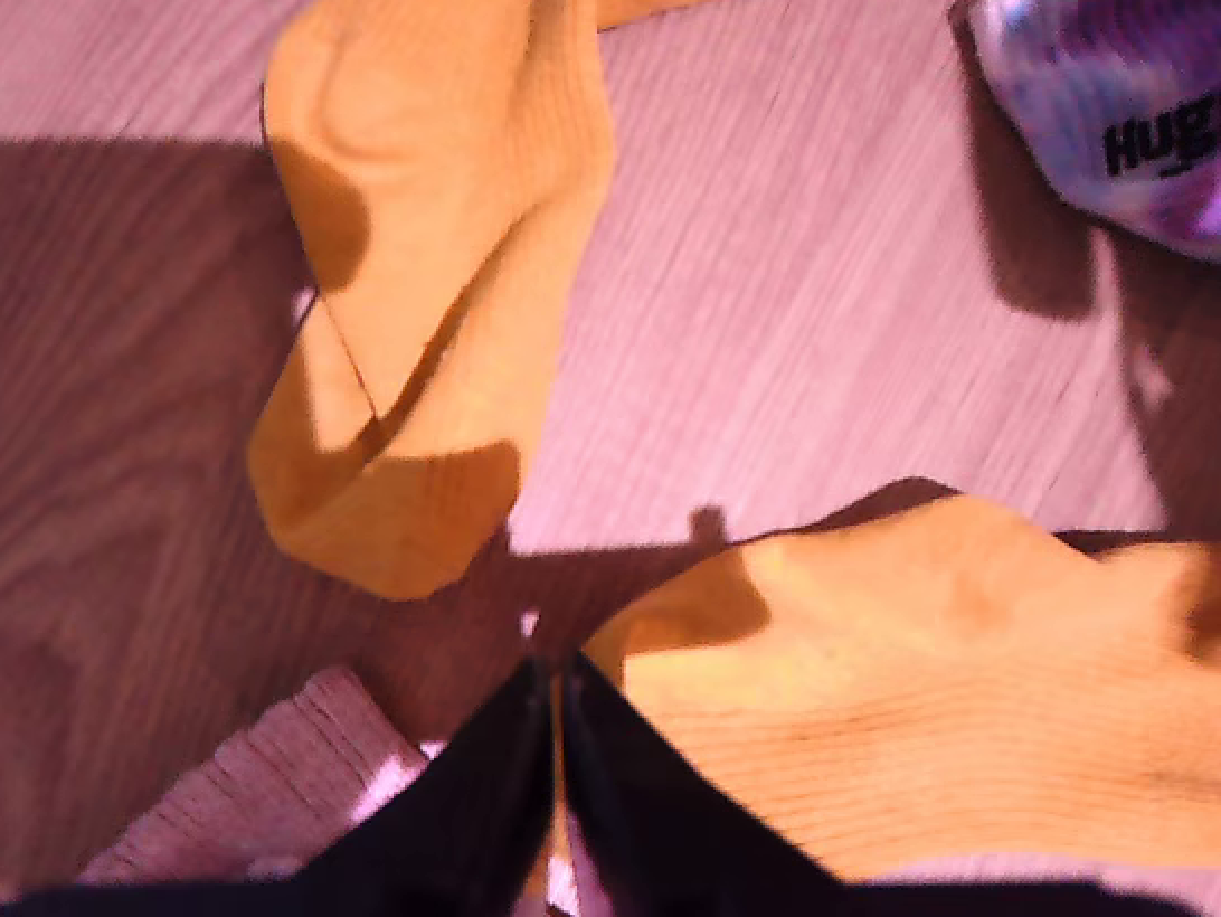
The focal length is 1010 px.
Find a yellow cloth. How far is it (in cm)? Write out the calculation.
Location: (443, 146)
Edges: (280, 44), (586, 238)
Size in pixels = √((586 − 280)² + (238 − 44)²) = 362 px
Physical size ≈ 7.7 cm
Distance from the camera = focal length × physical size / size in pixels = 1010 × 7.7 / 362 = 21.5 cm
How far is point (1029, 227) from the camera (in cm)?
23.9
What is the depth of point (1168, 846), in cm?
21.9
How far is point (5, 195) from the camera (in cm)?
21.2
